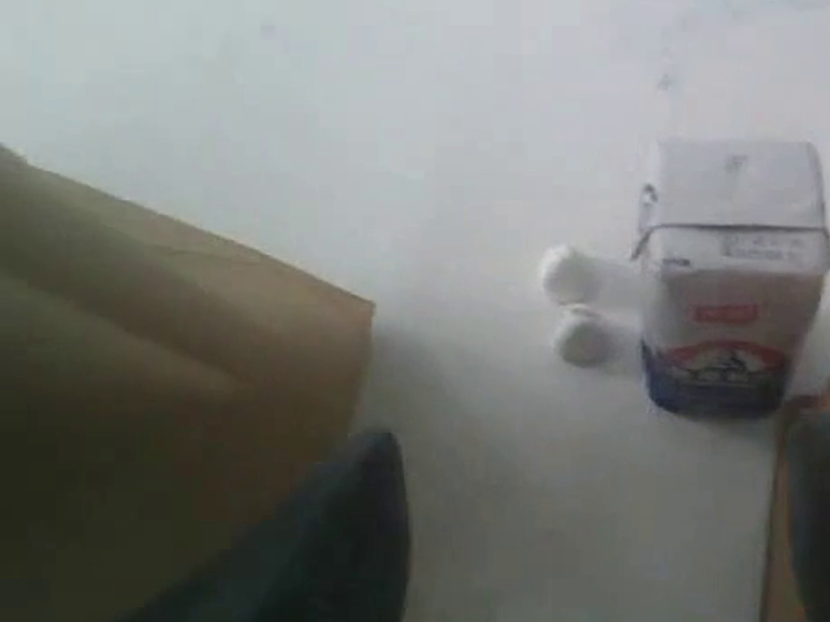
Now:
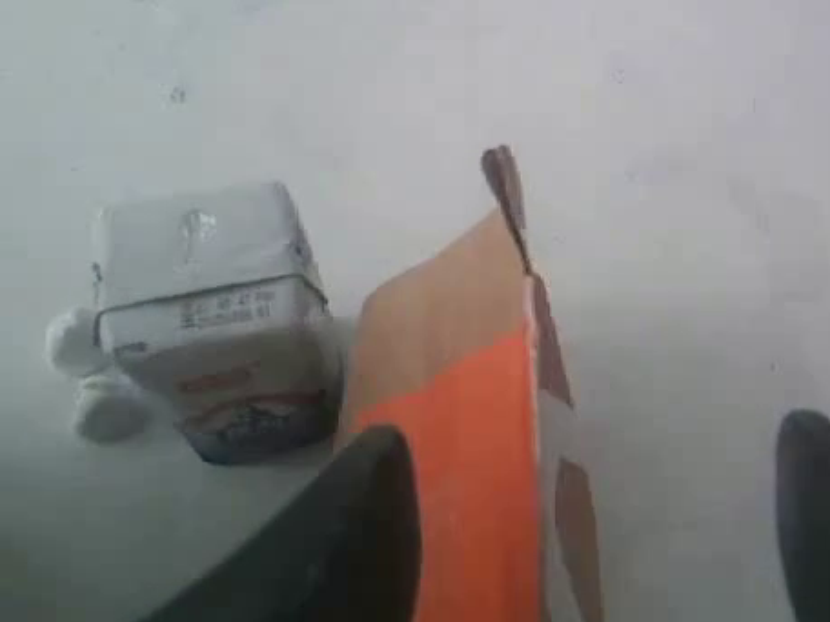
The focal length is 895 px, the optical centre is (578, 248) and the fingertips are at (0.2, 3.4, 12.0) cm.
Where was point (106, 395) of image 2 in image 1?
[587, 322]
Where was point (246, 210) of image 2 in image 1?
[784, 163]
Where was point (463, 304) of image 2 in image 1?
out of view
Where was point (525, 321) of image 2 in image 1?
out of view
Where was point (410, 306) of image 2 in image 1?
out of view
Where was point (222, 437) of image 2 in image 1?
[694, 378]
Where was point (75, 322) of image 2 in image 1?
[568, 255]
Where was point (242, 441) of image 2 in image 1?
[705, 388]
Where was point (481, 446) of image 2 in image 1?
out of view
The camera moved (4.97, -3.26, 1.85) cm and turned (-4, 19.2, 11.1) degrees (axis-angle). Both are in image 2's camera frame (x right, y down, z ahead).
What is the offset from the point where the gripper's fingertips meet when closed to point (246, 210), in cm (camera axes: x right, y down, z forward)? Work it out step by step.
Same point in image 1: (784, 163)
Lens distortion: small
With the camera's turn undone = (784, 163) rotated by (4, -19.2, -11.1) degrees = (456, 92)
Shift in x = 456 - 246 = 210 px
Pixels from centre = 456 - 578 = -122 px
Depth = (focal length * move right - pixels from centre * move ahead) / shift = (895 * 4.97 - (-122) * 1.85) / 210 = (4448.15 - (-225.7)) / 210 = 4673.85 / 210 = 22.3 cm
Right of the camera = (x - centre x) * depth / focal length = (246 - 578) * 22.3 / 895 = -8.3 cm
Down from the camera = (y - centre y) * depth / focal length = (210 - 248) * 22.3 / 895 = -0.9 cm
From the fingertips = (right, down, depth) - fingertips = (-8.3, -0.9, 22.3) - (0.2, 3.4, 12.0) = (-8.5, -4.3, 10.3) cm
If I closed now, would that point be between the fingertips? no
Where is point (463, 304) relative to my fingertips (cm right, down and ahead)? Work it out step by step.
Same point in image 1: out of view, so can't triangulate
Depth by eye: about 18.2 cm
Right of the camera = (x - centre x) * depth / focal length = (463 - 578) * 18.2 / 895 = -2.3 cm
Down from the camera = (y - centre y) * depth / focal length = (304 - 248) * 18.2 / 895 = 1.1 cm
From the fingertips = (right, down, depth) - fingertips = (-2.3, 1.1, 18.2) - (0.2, 3.4, 12.0) = (-2.5, -2.3, 6.2) cm
If I closed now, would that point be between the fingertips? no
